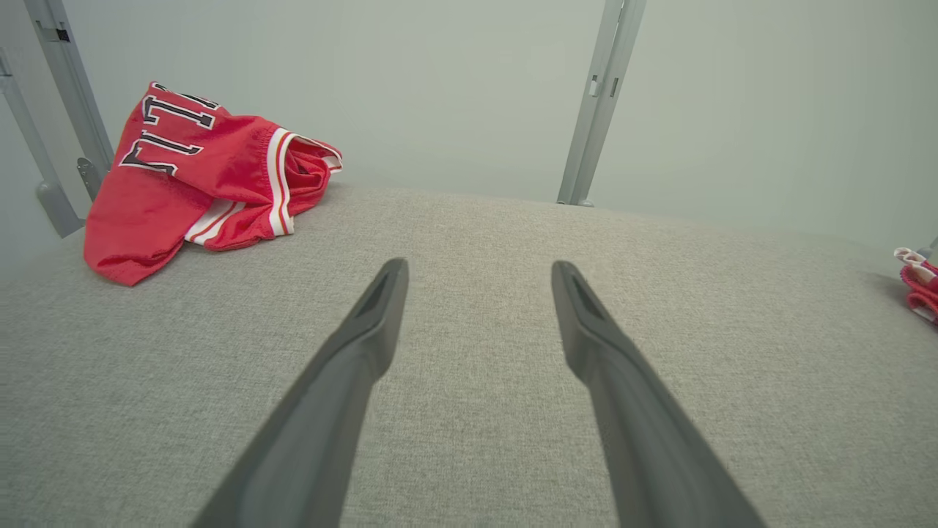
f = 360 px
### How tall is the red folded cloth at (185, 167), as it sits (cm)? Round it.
9 cm.

